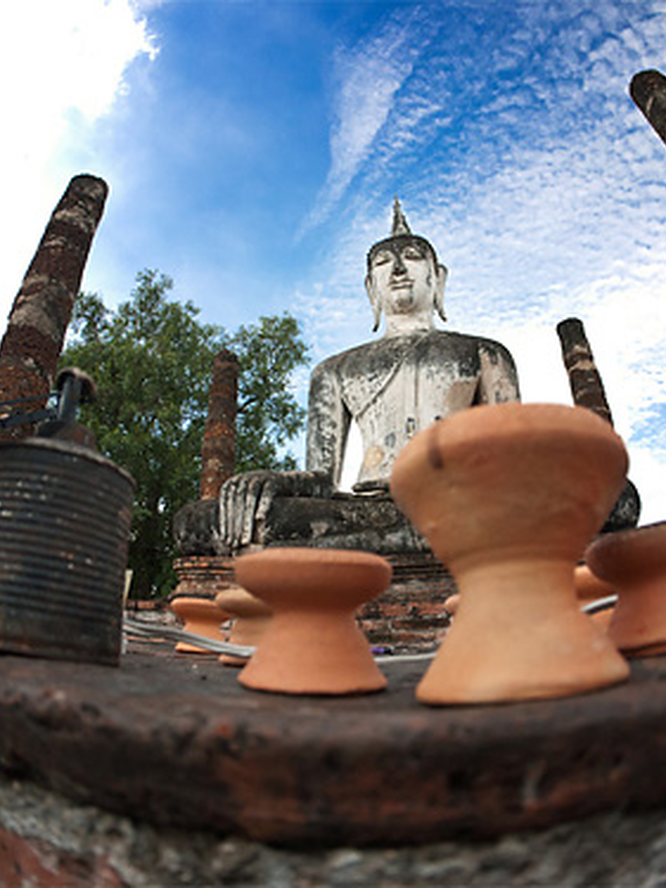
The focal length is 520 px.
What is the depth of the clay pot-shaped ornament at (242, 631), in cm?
59.5
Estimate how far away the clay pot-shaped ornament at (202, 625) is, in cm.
69.4
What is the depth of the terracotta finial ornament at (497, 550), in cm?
24.9
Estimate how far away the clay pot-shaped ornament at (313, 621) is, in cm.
31.8
